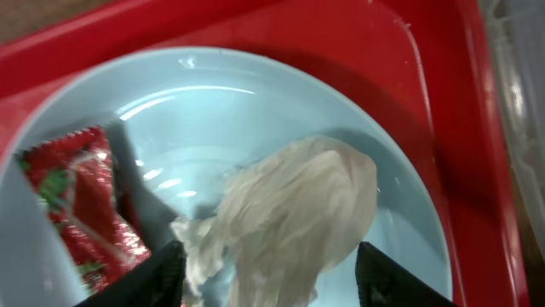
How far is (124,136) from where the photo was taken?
11.4 cm

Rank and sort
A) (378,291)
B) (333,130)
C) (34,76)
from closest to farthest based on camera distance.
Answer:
1. (378,291)
2. (333,130)
3. (34,76)

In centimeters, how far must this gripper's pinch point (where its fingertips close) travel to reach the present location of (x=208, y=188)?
4.1

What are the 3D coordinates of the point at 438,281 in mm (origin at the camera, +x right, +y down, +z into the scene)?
(59, 45, 96)

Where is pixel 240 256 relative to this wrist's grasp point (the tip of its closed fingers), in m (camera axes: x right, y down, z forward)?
(-0.010, 0.001, 0.000)

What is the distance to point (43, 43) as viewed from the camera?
4.24 inches

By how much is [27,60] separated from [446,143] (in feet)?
0.561

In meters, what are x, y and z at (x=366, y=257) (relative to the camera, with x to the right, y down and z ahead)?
(0.030, 0.032, 0.084)

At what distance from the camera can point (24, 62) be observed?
0.114 metres

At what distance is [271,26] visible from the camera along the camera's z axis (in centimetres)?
10.8

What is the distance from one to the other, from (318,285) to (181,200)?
70mm

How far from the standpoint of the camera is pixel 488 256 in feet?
0.333

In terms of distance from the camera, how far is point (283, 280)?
8.7 cm

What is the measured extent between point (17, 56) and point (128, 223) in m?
0.081

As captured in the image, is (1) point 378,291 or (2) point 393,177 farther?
(2) point 393,177

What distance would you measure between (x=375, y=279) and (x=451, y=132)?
0.062 meters

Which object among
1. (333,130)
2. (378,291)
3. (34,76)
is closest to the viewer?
(378,291)

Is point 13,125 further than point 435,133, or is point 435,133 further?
point 13,125

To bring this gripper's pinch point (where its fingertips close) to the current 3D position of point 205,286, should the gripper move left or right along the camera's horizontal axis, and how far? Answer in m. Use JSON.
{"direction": "left", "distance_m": 0.026}

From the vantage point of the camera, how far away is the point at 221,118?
0.354 ft

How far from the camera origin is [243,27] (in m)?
0.110

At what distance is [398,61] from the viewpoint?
10.5 centimetres

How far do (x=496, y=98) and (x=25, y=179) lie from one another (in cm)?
17.5

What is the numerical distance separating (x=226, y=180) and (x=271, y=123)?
0.032 metres

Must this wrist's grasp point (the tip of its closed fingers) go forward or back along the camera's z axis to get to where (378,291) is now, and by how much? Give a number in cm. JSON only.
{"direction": "back", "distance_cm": 1.9}

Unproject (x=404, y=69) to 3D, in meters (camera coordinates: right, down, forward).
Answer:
(0.052, -0.032, 0.105)

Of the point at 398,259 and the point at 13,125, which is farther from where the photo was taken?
the point at 13,125
